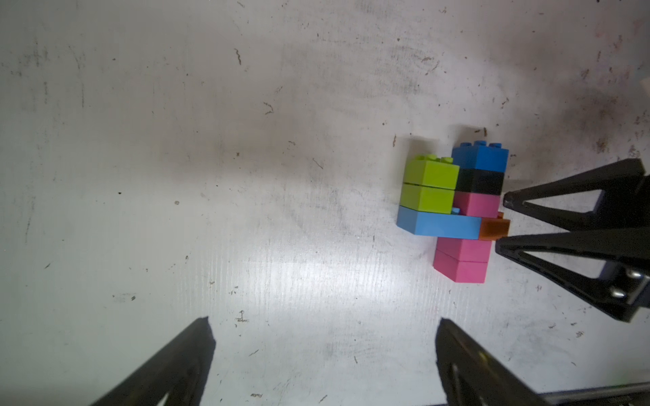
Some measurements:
Q1. How much does the wrist need to advance for the fingertips to be even with the lime green brick at (432,171) (inches)? A rough figure will do. Spell it out.
A1. five inches

Q2. what's the side-to-side gap from the fingers to the lime green brick at (432,171)
I need it in inches. A rough figure will do. Spell it out.
A2. four inches right

Q3. In the tool frame, what's the up-or-down component of the offset to the lime green brick at (432,171) from the tool axis (inches)? A rough figure will do. Spell it out.
A3. one inch up

